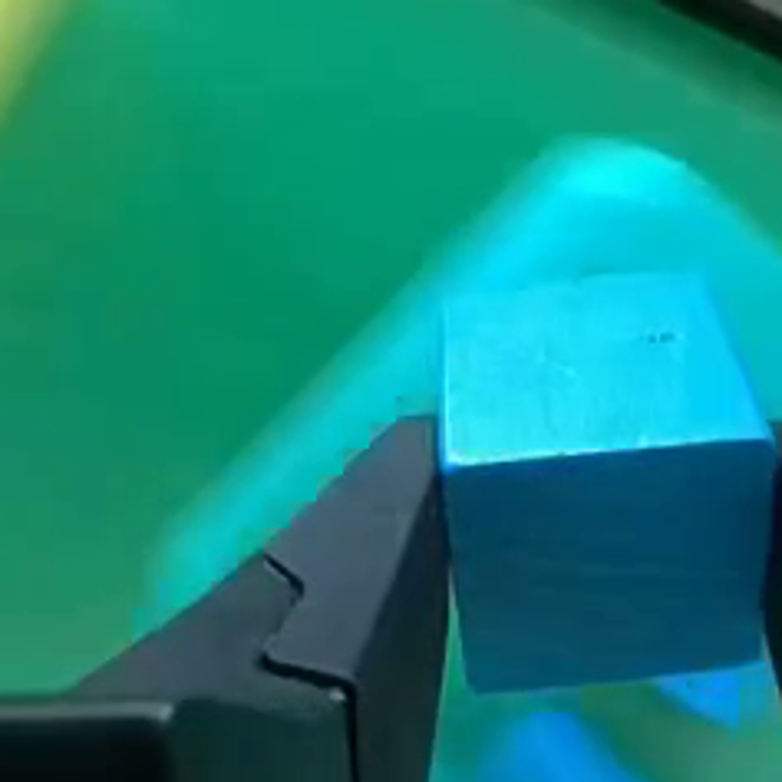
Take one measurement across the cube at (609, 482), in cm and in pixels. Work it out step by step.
Real size ≈ 3.9 cm
Edges: (584, 282), (634, 678)
Size in pixels = √((634 - 584)² + (678 - 282)²) = 399 px
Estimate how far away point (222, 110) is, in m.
0.28
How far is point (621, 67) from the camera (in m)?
0.29
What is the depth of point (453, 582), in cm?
9.5
